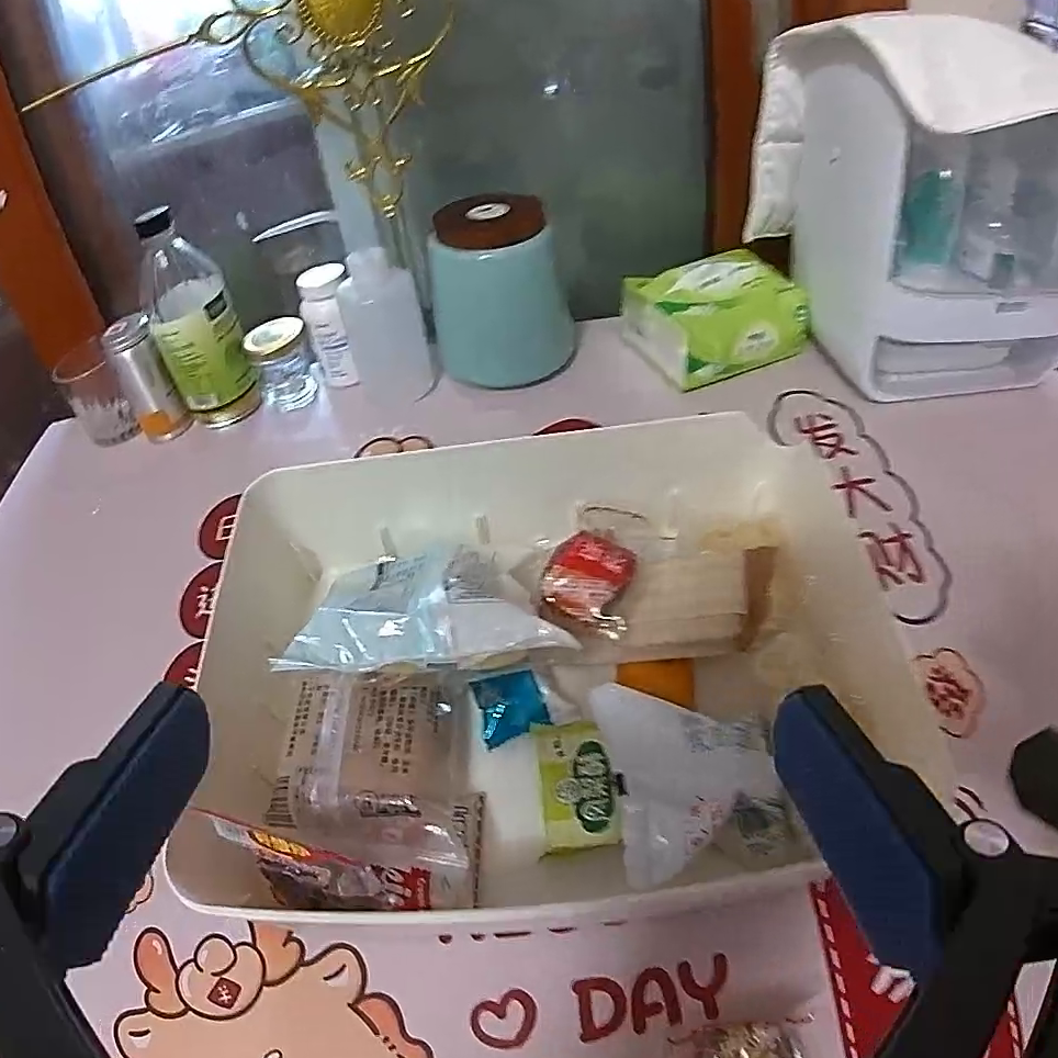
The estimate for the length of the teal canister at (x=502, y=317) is 15.6 cm.
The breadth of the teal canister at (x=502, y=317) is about 10.0 cm.
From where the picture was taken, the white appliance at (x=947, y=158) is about 33.7 cm away.
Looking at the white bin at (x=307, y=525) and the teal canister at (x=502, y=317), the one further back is the teal canister.
